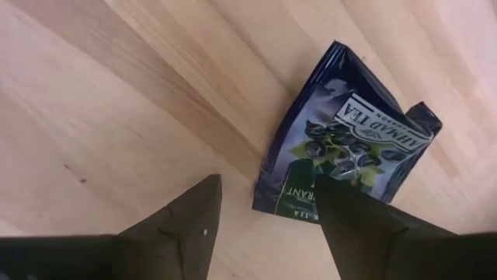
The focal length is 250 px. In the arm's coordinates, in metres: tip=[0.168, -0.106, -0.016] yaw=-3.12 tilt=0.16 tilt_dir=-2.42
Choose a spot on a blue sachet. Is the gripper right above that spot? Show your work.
Blue sachet: at (341, 159)
Going straight down, the gripper lands at: (270, 184)
Error right in the picture: about 0.027 m
Error up in the picture: about 0.013 m
Picture right, in the arm's axes = (cos(yaw), sin(yaw)) = (cos(-3.12), sin(-3.12)) = (-1.000, -0.022)
Picture up, in the arm's axes = (-sin(yaw), cos(yaw)) = (0.022, -1.000)
Move = error right * picture right + error up * picture up = 0.027 * (-1.000, -0.022) + 0.013 * (0.022, -1.000) = (-0.027, -0.014) m
Goal = tip + move = (0.168, -0.106) + (-0.027, -0.014) = (0.141, -0.120) m
Distance to move = sqrt((-0.027)^2 + (-0.014)^2) = 0.030 m
Lined up (within 0.02 m)? 0.030 >= 0.02, so no
